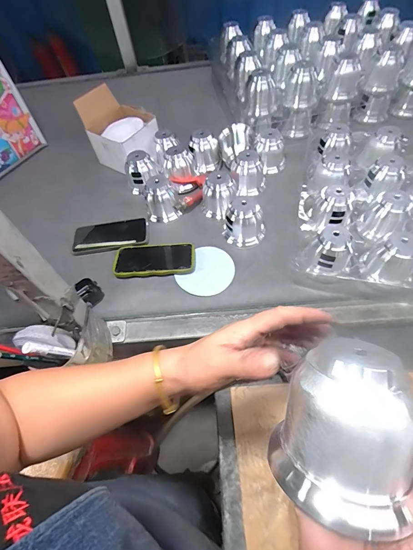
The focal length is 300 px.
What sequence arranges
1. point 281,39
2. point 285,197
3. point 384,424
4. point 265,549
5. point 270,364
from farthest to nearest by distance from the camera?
point 281,39
point 285,197
point 265,549
point 270,364
point 384,424

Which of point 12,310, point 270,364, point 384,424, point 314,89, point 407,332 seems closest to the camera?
point 384,424

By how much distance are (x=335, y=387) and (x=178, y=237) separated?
21.60 inches

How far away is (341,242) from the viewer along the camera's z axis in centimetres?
52.8

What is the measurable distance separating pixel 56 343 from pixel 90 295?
0.559ft

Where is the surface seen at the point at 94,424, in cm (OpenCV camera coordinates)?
(-10.5, 14.1, 28.2)

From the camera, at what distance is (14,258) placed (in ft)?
1.080

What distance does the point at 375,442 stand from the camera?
0.155 metres

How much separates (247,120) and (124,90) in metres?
0.598

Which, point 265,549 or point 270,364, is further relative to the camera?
point 265,549

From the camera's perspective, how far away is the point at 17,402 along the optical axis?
284 mm

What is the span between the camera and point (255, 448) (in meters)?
0.435

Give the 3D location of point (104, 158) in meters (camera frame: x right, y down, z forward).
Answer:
(-0.282, -0.322, 0.834)

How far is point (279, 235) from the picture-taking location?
641 millimetres

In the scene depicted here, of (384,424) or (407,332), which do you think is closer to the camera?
(384,424)

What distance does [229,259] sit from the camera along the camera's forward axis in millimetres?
618

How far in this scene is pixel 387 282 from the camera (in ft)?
1.824

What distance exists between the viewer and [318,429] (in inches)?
6.58

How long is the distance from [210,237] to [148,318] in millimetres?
231

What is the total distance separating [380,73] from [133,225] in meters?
0.729

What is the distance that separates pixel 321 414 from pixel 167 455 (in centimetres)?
114.7

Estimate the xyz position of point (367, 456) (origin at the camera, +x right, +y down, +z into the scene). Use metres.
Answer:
(0.084, 0.095, 0.156)
